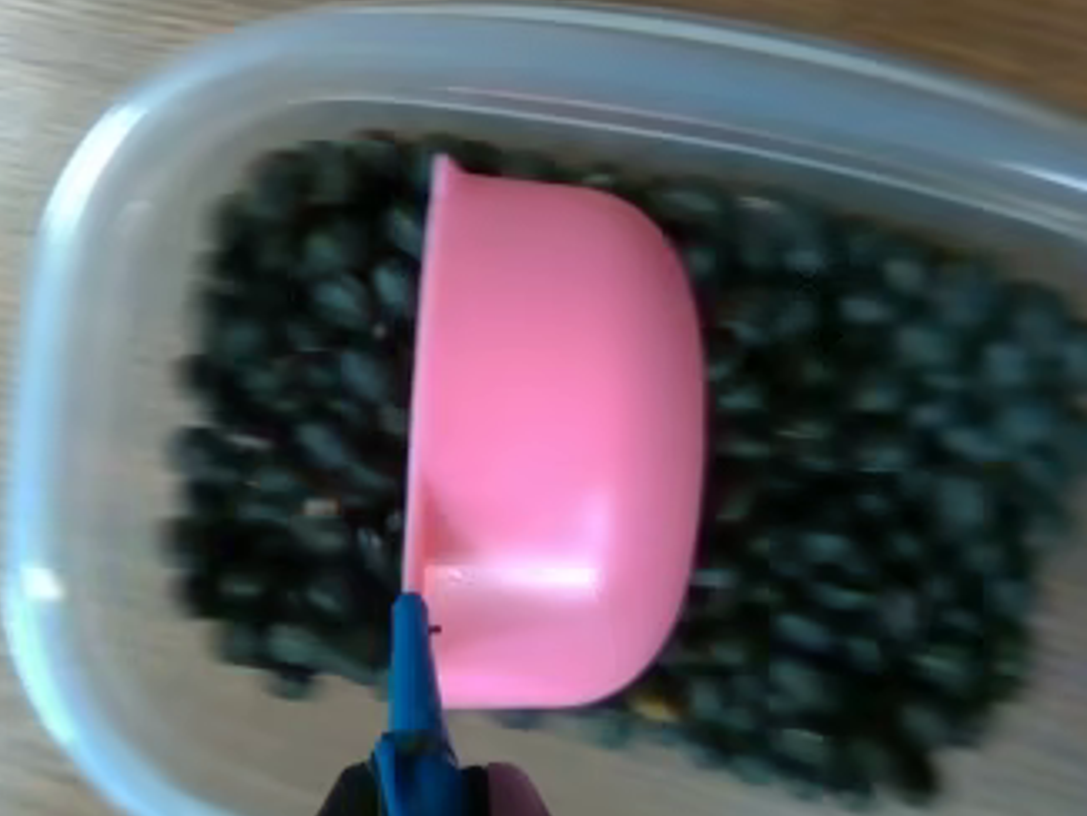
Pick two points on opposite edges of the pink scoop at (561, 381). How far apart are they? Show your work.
True size ≈ 6.6 cm
Edge pixels: (541, 702), (574, 188)
Size in pixels = √((574 − 541)² + (702 − 188)²) = 515 px
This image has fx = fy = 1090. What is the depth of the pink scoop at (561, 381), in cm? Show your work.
Distance from the camera = focal length × true size / size in pixels = 1090 × 6.6 / 515 = 14.0 cm
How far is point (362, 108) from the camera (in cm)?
14.0
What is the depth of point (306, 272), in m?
0.158
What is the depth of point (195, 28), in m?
0.201
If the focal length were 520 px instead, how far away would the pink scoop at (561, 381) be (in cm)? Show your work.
Distance from the camera = focal length × true size / size in pixels = 520 × 6.6 / 515 = 6.7 cm
